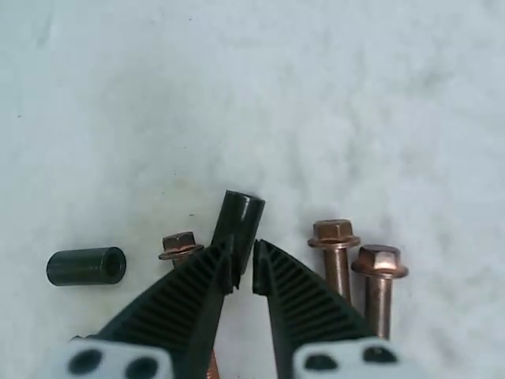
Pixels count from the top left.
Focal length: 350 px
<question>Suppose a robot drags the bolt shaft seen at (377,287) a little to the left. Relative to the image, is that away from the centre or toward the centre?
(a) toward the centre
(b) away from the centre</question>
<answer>(a)</answer>
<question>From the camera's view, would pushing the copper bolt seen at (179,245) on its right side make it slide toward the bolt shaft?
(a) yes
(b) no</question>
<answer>(b)</answer>
